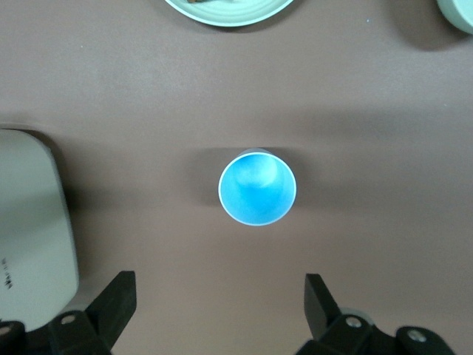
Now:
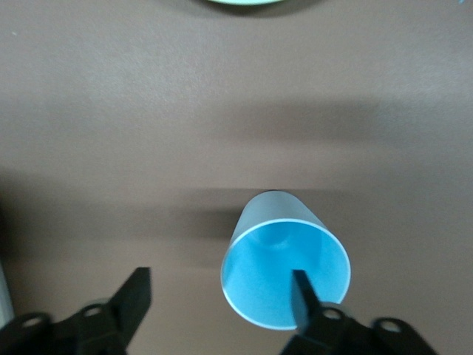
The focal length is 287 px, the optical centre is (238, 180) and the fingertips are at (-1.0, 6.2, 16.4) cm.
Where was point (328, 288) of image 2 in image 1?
[284, 204]
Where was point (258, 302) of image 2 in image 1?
[244, 214]
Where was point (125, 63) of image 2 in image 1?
[153, 64]
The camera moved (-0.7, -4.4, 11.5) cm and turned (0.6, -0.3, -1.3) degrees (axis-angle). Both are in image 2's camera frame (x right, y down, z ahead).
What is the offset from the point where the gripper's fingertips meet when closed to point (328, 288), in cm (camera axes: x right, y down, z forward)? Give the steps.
Match in image 1: (284, 204)
Lens distortion: small
With the camera's turn undone = (284, 204) rotated by (-0.6, 0.3, 1.3) degrees = (285, 208)
Shift in y = 208 - 288 = -80 px
Pixels from centre = 208 - 180 = 28 px
Depth = (focal length · move down - pixels from centre · move ahead) / shift = (287 · (-4.4) - 28 · 11.5) / (-80) = (-1262.8 - 322) / (-80) = -1584.8 / (-80) = 19.8 cm
Right of the camera = (x - centre x) · depth / focal length = (328 - 238) · 19.8 / 287 = 6.2 cm
Down from the camera = (y - centre y) · depth / focal length = (288 - 180) · 19.8 / 287 = 7.5 cm
Offset = (right, down, depth) - fingertips = (6.2, 7.5, 19.8) - (-1.0, 6.2, 16.4) = (7.2, 1.3, 3.4) cm
Between the fingers? no
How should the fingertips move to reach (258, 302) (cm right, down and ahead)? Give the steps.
Match in image 1: (244, 214)
Lens distortion: small
With the camera's turn undone = (244, 214) rotated by (-0.6, 0.3, 1.3) degrees = (245, 217)
Shift in y = 217 - 302 = -85 px
Pixels from centre = 217 - 180 = 37 px
Depth = (focal length · move down - pixels from centre · move ahead) / shift = (287 · (-4.4) - 37 · 11.5) / (-85) = (-1262.8 - 425.5) / (-85) = -1688.3 / (-85) = 19.9 cm
Right of the camera = (x - centre x) · depth / focal length = (258 - 238) · 19.9 / 287 = 1.4 cm
Down from the camera = (y - centre y) · depth / focal length = (302 - 180) · 19.9 / 287 = 8.5 cm
Offset = (right, down, depth) - fingertips = (1.4, 8.5, 19.9) - (-1.0, 6.2, 16.4) = (2.4, 2.3, 3.5) cm
Between the fingers? no
